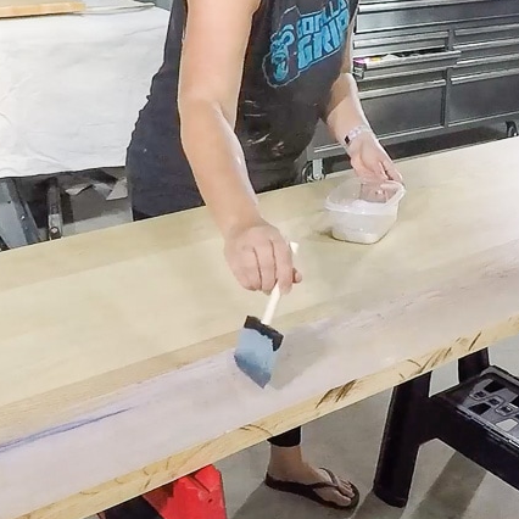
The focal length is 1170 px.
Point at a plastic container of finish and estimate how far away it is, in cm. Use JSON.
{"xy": [363, 210], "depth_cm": 195.8}
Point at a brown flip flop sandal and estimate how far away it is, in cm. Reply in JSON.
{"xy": [314, 490], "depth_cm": 263.5}
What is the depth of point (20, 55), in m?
3.43
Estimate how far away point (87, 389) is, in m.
1.57
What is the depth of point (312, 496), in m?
2.65
